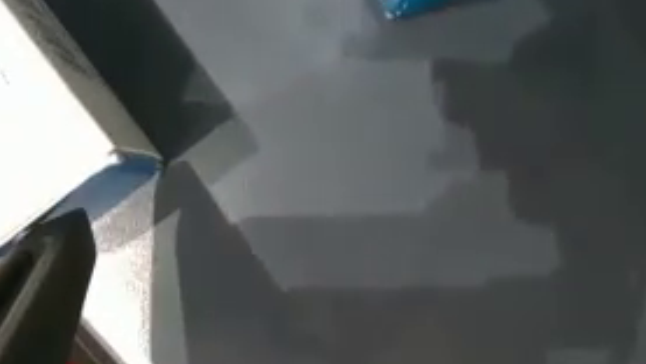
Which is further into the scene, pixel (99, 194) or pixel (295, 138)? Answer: Pixel (295, 138)
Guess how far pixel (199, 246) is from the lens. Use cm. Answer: 17.3 centimetres
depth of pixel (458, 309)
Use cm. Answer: 17.8 centimetres
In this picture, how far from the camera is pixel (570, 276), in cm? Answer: 18.0 centimetres
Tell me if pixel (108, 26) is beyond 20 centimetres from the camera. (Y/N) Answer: N
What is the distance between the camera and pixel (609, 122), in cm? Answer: 18.2 centimetres
